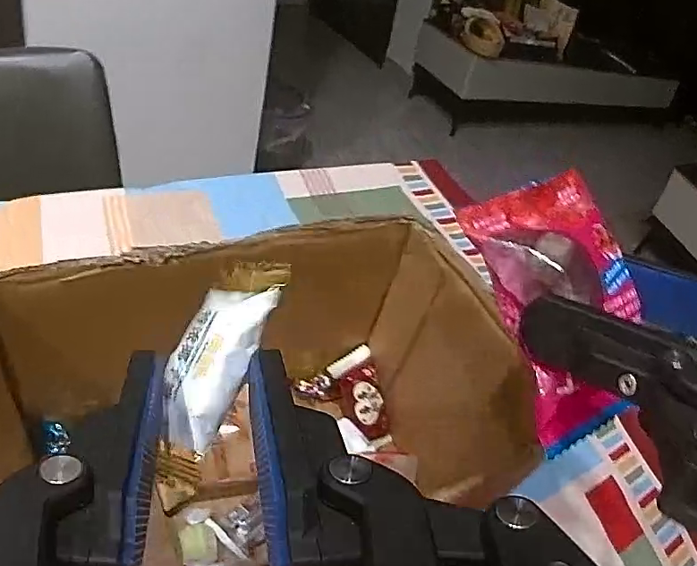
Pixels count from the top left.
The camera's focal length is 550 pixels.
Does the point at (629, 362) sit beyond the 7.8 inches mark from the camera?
nope

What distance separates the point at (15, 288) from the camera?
8.1 inches

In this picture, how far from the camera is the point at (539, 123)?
105.7 inches

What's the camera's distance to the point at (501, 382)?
10.5 inches

